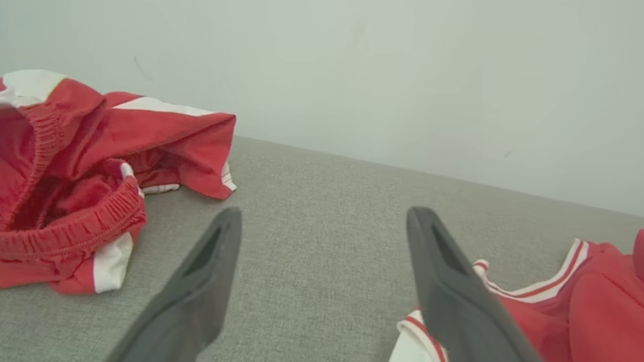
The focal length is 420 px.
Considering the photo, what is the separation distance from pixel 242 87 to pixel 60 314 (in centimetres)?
45.7

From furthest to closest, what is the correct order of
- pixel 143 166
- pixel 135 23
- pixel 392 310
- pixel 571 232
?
pixel 135 23
pixel 571 232
pixel 143 166
pixel 392 310

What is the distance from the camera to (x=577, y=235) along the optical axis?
0.398 m

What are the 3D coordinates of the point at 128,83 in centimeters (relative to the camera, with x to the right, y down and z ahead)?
(-29.5, -14.8, 62.6)

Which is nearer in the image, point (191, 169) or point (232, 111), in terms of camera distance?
point (191, 169)

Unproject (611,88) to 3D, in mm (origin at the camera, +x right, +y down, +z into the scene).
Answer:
(419, -135, 595)

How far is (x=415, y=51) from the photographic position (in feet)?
1.939

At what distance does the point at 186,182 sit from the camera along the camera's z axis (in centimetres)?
32.9

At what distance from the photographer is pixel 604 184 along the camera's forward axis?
65.1 cm

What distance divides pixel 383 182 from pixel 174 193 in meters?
0.207

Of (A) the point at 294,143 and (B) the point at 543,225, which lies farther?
(A) the point at 294,143

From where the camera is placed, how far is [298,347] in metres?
0.224

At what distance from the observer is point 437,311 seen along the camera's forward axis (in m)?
0.083

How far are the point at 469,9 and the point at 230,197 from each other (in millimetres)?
431

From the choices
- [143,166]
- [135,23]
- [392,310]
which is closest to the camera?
[392,310]

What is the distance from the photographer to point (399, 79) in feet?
1.992

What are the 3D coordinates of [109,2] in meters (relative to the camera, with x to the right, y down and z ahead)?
(-0.301, -0.252, 0.586)

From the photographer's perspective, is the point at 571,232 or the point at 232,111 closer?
the point at 571,232

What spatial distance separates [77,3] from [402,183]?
1.731 feet

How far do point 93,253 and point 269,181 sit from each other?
0.180m

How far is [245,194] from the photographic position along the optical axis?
1.166 feet

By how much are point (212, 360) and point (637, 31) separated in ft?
2.226

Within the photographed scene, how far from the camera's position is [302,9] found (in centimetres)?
57.8
